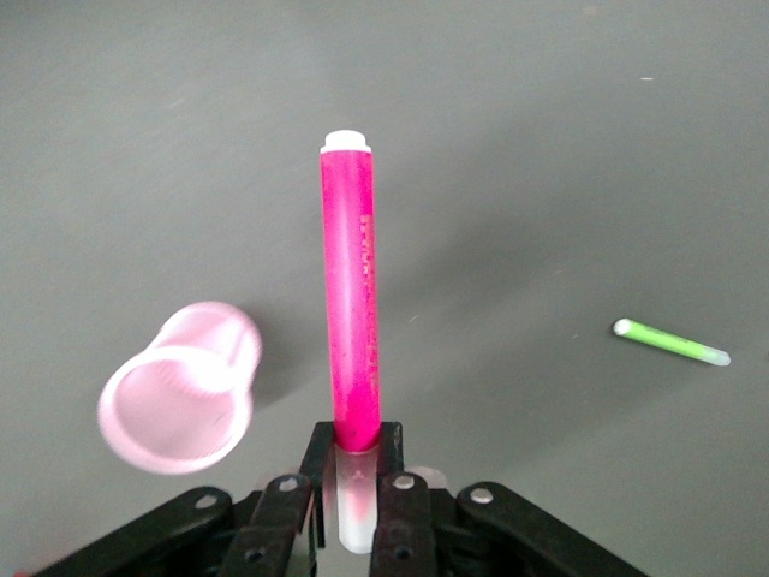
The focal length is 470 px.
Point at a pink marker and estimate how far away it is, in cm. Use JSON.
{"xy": [345, 155], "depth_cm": 12.9}
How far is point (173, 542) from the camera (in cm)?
9.7
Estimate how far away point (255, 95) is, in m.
0.34
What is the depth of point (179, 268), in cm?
36.9
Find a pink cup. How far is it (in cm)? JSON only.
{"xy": [174, 408], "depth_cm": 36.0}
